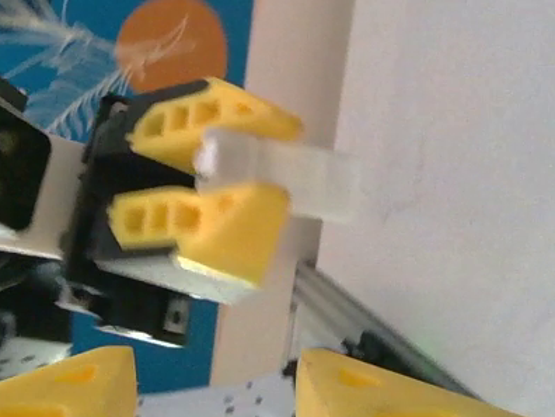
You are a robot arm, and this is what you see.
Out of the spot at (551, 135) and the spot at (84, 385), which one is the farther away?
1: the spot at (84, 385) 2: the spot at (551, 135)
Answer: 2
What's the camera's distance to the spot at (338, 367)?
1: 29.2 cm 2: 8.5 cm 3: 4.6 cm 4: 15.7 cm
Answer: 2
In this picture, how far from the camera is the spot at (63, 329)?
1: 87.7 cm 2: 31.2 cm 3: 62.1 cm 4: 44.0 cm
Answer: 2
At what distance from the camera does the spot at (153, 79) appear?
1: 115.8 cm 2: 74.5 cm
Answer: 2
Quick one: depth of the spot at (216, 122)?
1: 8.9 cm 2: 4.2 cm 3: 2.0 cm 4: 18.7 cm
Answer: 4
